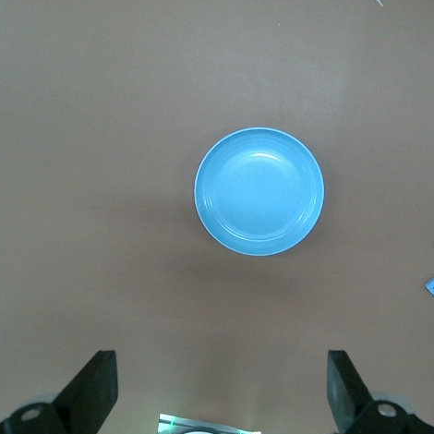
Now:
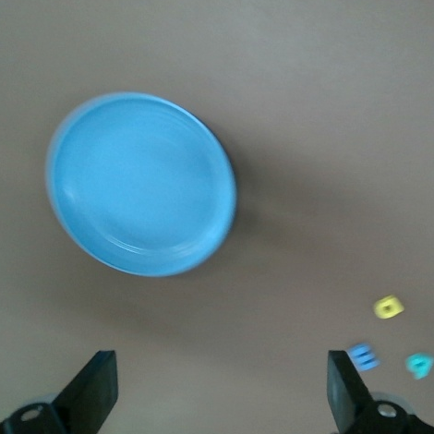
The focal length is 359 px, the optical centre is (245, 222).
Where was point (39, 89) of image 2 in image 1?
[179, 139]
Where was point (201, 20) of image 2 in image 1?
[281, 73]
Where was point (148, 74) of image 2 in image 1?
[251, 114]
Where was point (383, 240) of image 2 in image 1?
[431, 192]
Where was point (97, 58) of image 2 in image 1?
[216, 111]
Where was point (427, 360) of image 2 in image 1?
out of view
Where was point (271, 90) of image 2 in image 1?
[333, 106]
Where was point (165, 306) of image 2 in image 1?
[282, 278]
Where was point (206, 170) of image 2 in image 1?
[300, 168]
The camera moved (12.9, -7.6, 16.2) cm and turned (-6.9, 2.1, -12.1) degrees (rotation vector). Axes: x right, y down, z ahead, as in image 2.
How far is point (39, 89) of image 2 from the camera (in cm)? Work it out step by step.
Same point in image 1: (179, 139)
Lens distortion: small
With the camera's turn undone = (179, 139) rotated by (6.9, -2.1, 12.1) degrees = (187, 77)
Disparity in x = 187 - 39 = 148 px
Pixels from centre = 187 - 245 = -58 px
Depth = (focal length · move right - pixels from centre · move ahead) / disparity = (359 · 12.9 - (-58) · 16.2) / 148 = (4631.1 - (-939.6)) / 148 = 5570.7 / 148 = 37.6 cm
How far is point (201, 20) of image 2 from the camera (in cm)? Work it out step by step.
Same point in image 1: (281, 73)
Lens distortion: small
With the camera's turn undone = (281, 73) rotated by (6.9, -2.1, 12.1) degrees = (306, 31)
Disparity in x = 306 - 201 = 105 px
Pixels from centre = 306 - 245 = 61 px
Depth = (focal length · move right - pixels from centre · move ahead) / disparity = (359 · 12.9 - 61 · 16.2) / 105 = (4631.1 - 988.2) / 105 = 3642.9 / 105 = 34.7 cm
